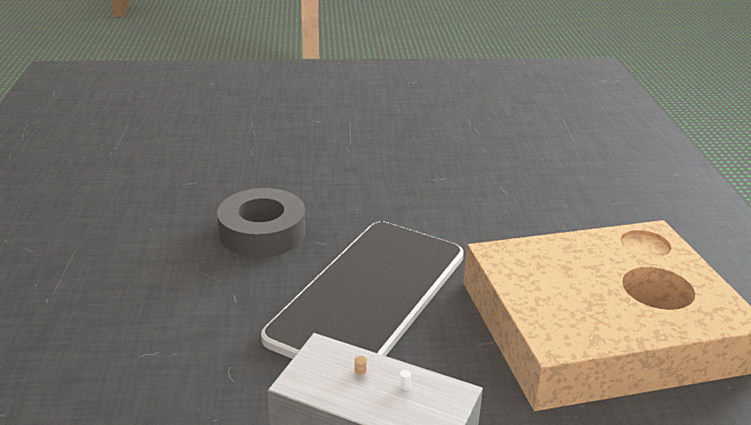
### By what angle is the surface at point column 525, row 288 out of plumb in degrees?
90

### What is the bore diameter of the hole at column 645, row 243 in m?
0.031

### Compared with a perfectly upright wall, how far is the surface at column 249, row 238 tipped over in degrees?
1

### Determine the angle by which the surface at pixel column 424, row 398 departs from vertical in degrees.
90

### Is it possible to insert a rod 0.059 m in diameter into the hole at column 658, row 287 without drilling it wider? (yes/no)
no

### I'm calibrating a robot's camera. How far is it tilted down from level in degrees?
32

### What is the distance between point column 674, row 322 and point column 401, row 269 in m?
0.169

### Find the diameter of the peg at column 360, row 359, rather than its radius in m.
0.006

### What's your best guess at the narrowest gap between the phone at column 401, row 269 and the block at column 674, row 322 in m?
0.010

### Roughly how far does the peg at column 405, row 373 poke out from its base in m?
0.008

